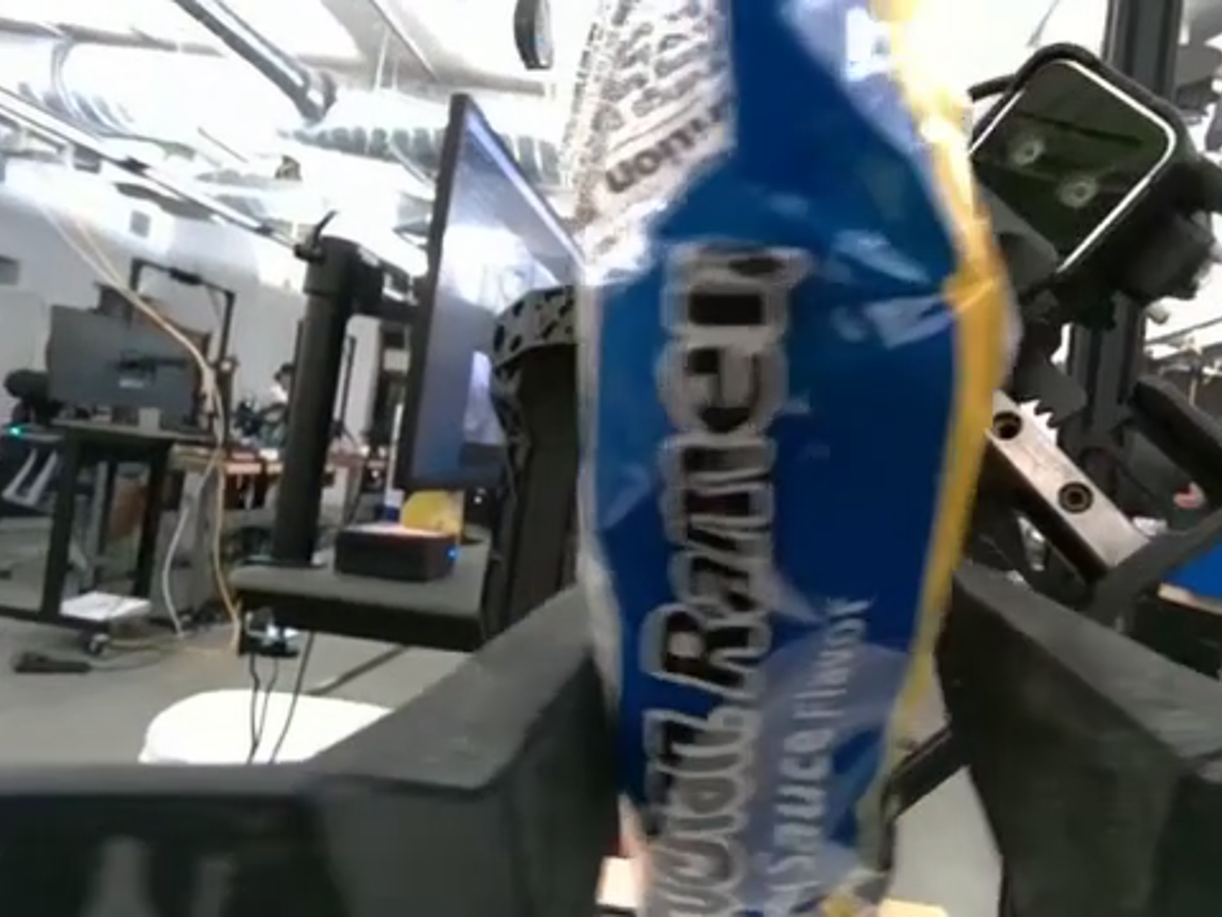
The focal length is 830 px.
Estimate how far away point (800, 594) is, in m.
0.08
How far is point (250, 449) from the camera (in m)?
4.68
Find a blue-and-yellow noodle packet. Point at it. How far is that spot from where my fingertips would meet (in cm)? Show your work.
Where the fingertips would meet: pixel (790, 610), depth ≈ 11.0 cm
Blue-and-yellow noodle packet: pixel (795, 317), depth ≈ 6.6 cm
Forward = object depth - fingertip depth = 6.6 - 11.0 = -4.4 cm
Right of the fingertips ≈ -0.4 cm
Down from the fingertips ≈ -3.1 cm
Total distance = √(forward² + right² + down²) = √((-4.4)² + (-0.4)² + (-3.1)²) = 5.4 cm
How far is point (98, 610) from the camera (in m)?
3.59
